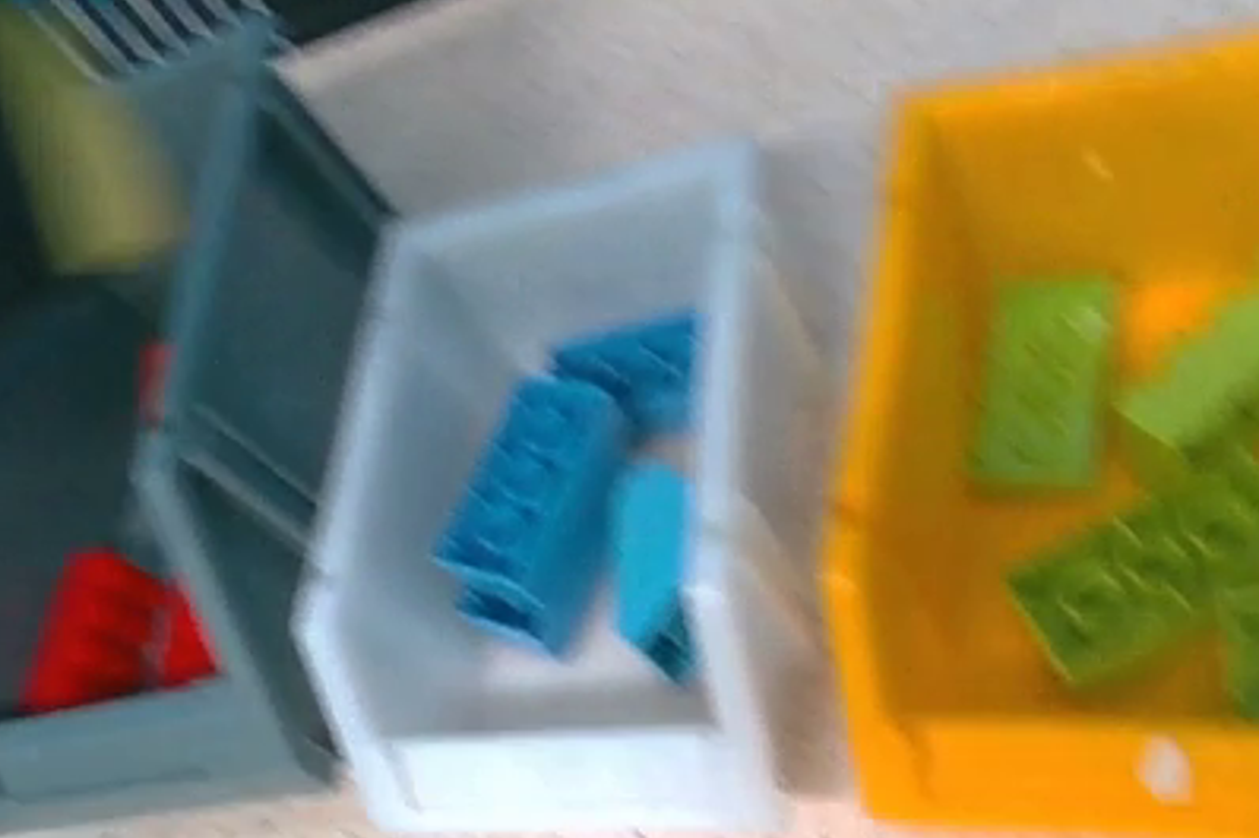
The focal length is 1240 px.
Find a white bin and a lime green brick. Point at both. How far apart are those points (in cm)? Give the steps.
White bin: pixel (555, 763), depth ~ 31.8 cm
Lime green brick: pixel (1054, 327), depth ~ 33.9 cm
Offset across the image ~ 18.0 cm
Depth offset = 33.9 - 31.8 = 2.1 cm
Total distance = sqrt(offset across the image**2 + depth offset**2) = sqrt(18.0**2 + 2.1**2) = 18.1 cm
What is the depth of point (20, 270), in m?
0.146
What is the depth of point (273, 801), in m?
0.413
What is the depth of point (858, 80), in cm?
43.6
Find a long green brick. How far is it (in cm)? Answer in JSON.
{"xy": [1130, 583], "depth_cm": 29.1}
